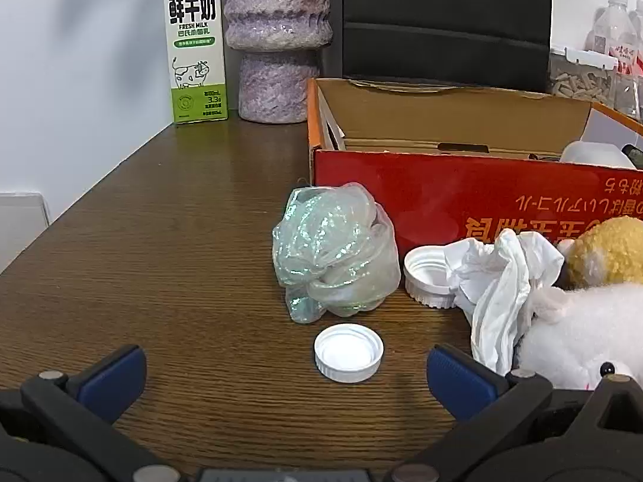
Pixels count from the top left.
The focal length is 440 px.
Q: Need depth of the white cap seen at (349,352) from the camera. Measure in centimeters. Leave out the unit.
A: 19
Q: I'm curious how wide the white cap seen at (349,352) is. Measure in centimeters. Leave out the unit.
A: 3
